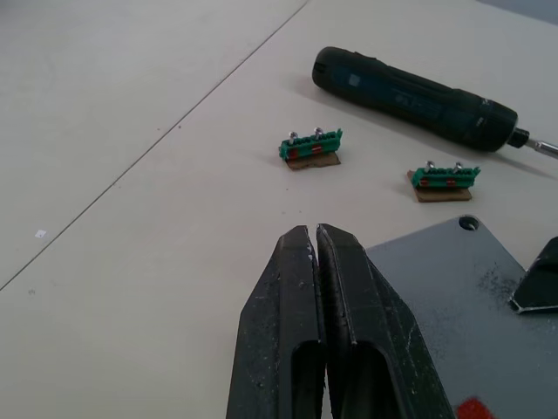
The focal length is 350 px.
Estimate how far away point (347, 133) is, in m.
0.276
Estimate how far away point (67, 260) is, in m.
0.181
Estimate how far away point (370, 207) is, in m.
0.233
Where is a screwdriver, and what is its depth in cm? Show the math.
Position in the image: (410, 85)
Edges: (428, 130), (444, 86)
Size in pixels = sqrt((444 - 428)^2 + (130 - 86)^2) = 47 px
Physical size: about 3.5 cm
Distance = focal length * physical size / size in pixels = 350 * 3.5 / 47 = 26.1 cm
